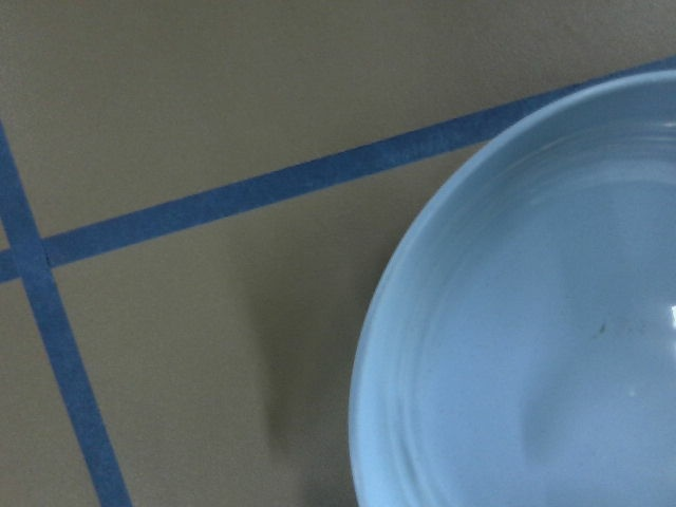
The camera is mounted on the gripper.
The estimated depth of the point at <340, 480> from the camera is 17.1 cm.
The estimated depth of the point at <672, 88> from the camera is 14.1 cm.
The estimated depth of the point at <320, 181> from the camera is 16.1 cm.
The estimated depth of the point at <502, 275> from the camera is 15.9 cm.
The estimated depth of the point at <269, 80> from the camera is 15.8 cm.
